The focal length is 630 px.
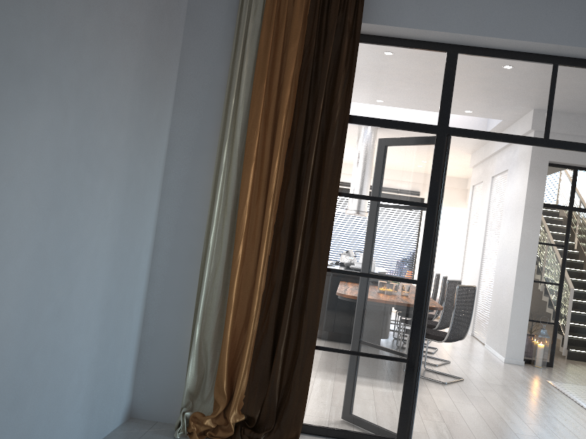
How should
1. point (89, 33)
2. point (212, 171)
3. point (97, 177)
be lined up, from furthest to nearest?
1. point (212, 171)
2. point (97, 177)
3. point (89, 33)

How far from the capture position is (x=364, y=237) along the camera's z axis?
416 cm

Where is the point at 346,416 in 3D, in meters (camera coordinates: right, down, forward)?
(0.36, 1.31, 4.13)

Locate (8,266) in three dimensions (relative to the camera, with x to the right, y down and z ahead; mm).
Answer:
(-1072, 176, 2392)

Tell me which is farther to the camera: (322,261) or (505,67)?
(505,67)

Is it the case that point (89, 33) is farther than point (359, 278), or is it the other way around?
point (359, 278)

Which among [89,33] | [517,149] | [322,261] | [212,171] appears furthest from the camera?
[517,149]

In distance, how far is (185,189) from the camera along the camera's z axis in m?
4.06

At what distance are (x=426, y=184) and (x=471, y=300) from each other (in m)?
2.86

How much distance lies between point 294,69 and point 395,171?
0.94 metres

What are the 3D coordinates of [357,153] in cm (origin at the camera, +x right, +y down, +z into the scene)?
(43, -44, 418)

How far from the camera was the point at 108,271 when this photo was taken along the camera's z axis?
337cm

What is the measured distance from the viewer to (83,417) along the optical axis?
330cm

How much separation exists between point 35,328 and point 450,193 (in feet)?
48.5

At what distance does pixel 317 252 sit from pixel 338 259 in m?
0.41

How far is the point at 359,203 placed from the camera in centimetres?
417

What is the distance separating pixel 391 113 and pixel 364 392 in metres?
1.86

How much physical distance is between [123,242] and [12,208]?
3.89 feet

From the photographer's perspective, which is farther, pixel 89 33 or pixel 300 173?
pixel 300 173

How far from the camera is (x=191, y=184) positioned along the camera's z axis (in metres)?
4.06

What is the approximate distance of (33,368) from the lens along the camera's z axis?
2694 millimetres

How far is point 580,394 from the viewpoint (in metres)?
6.53

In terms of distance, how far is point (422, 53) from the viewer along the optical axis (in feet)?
13.7
